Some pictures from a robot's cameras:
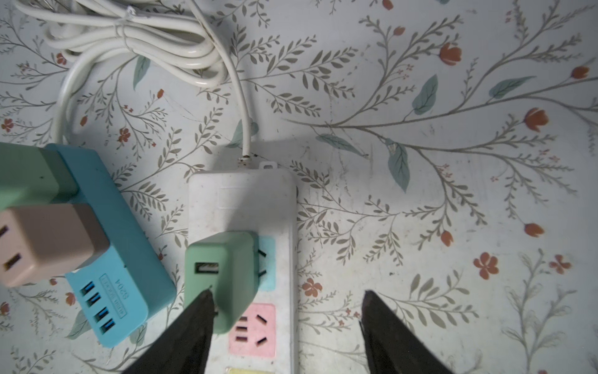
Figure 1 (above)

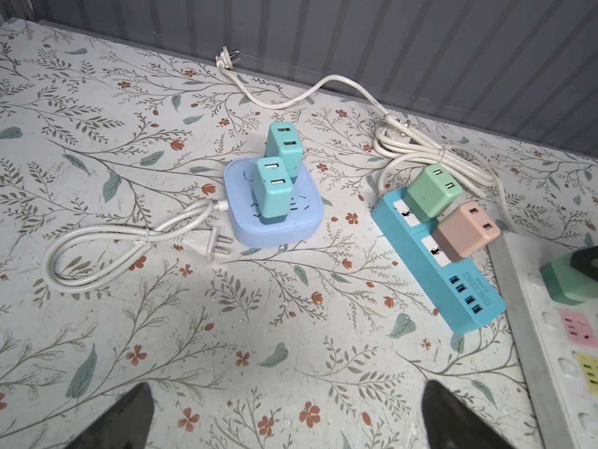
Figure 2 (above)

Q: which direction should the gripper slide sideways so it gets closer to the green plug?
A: Right.
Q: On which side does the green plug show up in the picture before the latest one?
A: Left.
